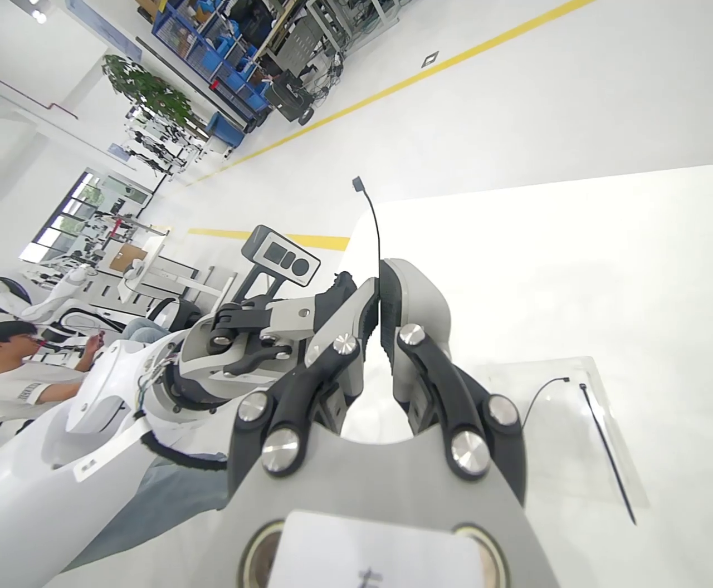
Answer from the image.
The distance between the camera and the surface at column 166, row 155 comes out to 5.13 m.
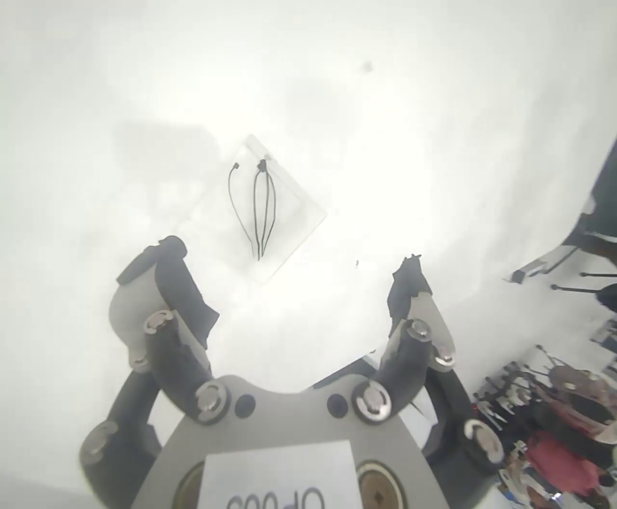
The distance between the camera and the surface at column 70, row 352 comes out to 0.21 m.
